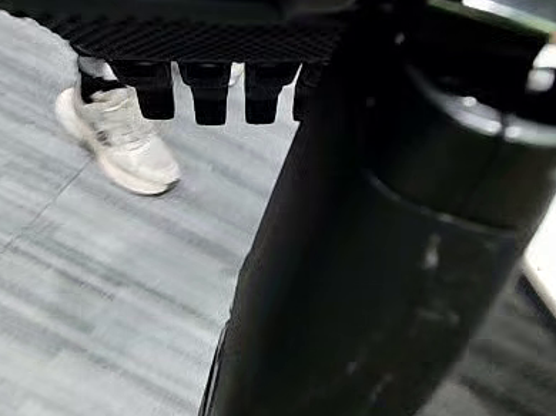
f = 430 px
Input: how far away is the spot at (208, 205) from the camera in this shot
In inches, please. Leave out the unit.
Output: 30.1
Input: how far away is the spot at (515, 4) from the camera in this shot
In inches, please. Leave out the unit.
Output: 2.1
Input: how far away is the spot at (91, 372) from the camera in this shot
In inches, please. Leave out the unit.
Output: 22.0
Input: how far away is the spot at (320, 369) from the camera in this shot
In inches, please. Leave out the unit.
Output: 2.8
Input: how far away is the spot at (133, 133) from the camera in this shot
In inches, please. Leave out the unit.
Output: 28.6
